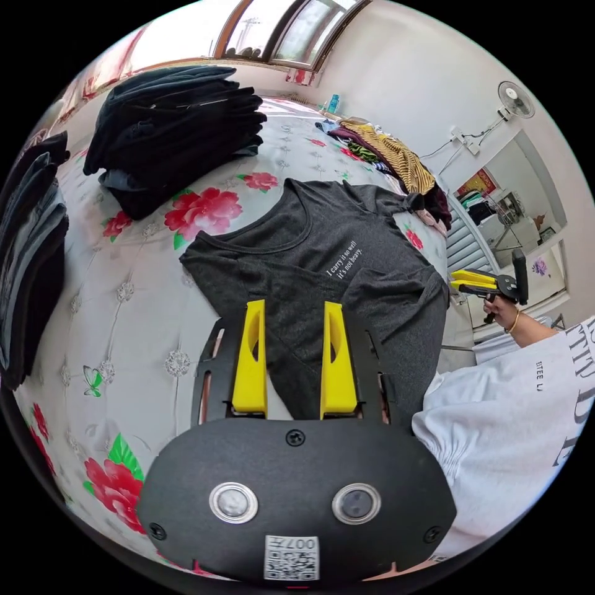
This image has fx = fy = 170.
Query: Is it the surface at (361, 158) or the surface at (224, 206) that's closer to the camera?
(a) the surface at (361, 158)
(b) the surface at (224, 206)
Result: b
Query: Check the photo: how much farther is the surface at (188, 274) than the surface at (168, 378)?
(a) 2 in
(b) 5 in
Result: a
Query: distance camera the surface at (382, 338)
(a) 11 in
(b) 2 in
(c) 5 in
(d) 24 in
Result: a
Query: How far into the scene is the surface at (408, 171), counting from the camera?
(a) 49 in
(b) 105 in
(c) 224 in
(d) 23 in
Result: d
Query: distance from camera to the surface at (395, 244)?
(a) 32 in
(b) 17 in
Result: b
